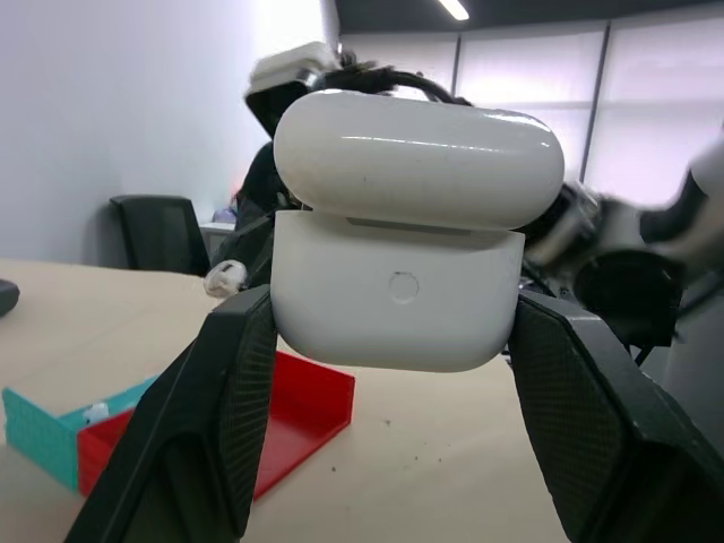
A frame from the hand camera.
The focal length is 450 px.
1. does the camera sit more than 0.1 metres from point 681,218
yes
2. I'm trying to figure out how much farther back point 436,281 is than point 683,424. Any idea? Round it.
0.03 metres
3. How far off is the case located at 412,282 from whoever took this picture? Round it.
0.09 metres
4. Give me the depth of point 298,324. Round it.
0.09 metres
5. Estimate how far from the lens point 328,96 is. Round it.
0.08 metres
6. What's the camera's distance to point 556,310? Round it.
0.08 metres
7. What depth does the camera see point 267,380 at? Round it.
0.09 metres
